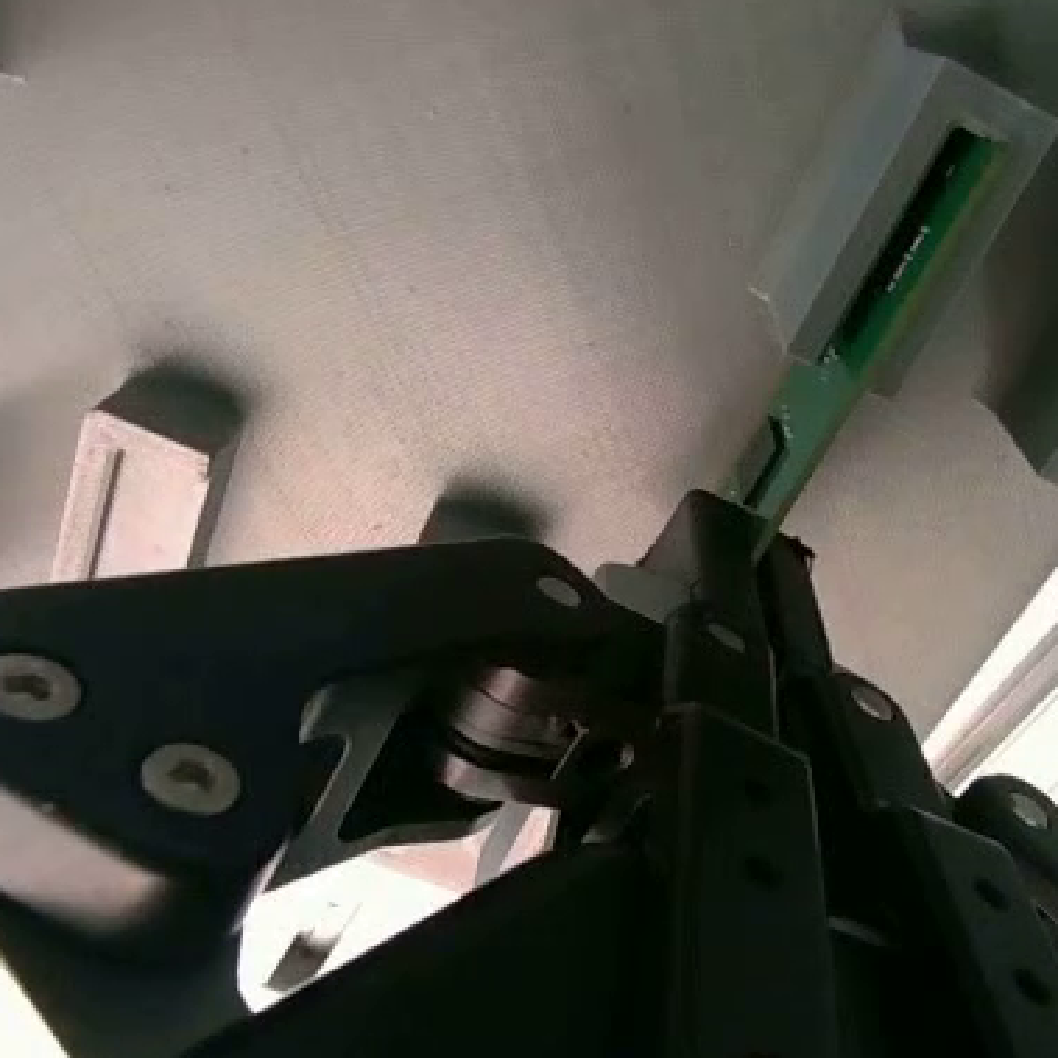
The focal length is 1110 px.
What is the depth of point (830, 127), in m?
0.138
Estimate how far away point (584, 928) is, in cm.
8.2
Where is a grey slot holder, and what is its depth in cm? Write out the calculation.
Pixel: (914, 96)
Opposite edges: (806, 362), (975, 73)
Apparent size = √((975 - 806)² + (362 - 73)²) = 335 px
True size ≈ 3.6 cm
Depth = focal length × true size / apparent size = 1110 × 3.6 / 335 = 11.9 cm
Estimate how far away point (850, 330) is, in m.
0.137
